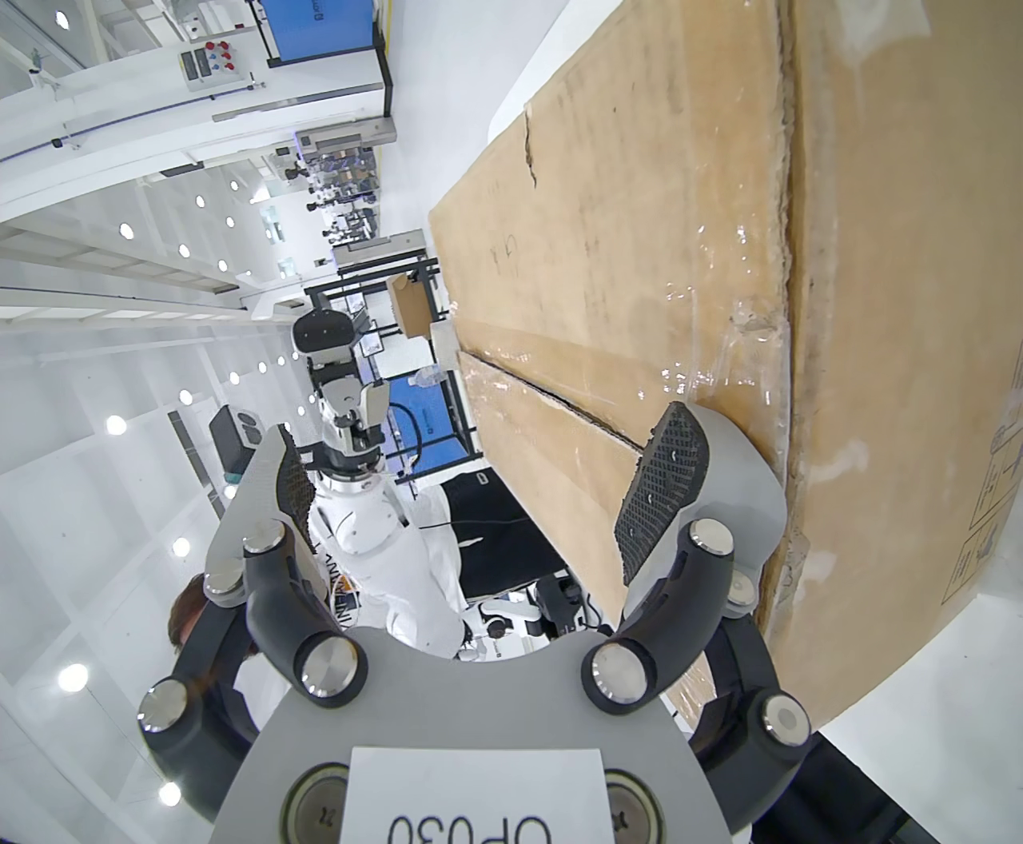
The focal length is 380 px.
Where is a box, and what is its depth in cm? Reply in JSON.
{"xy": [410, 306], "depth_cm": 136.2}
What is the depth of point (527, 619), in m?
2.619
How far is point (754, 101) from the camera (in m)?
0.062
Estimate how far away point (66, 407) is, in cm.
359.0
